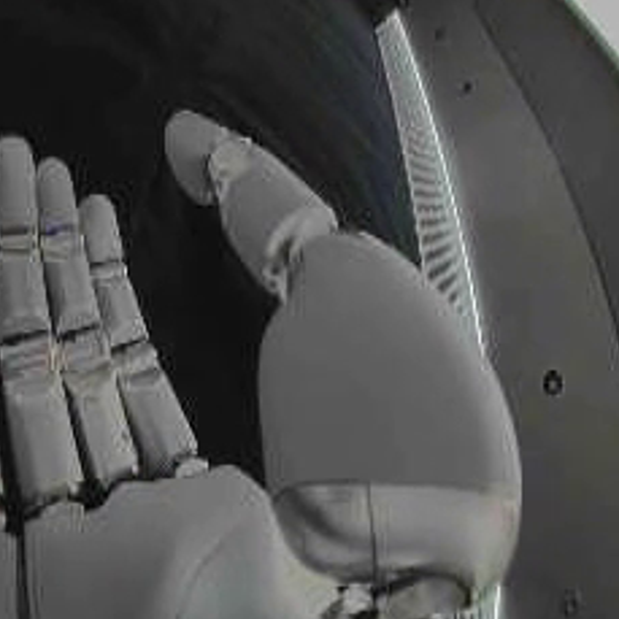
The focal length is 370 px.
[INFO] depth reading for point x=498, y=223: 1.8 m
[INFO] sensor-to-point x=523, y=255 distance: 1.7 m
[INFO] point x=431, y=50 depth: 2.5 m
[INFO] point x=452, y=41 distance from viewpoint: 2.4 m
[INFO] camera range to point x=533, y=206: 1.7 m
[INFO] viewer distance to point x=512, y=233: 1.8 m
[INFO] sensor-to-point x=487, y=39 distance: 2.1 m
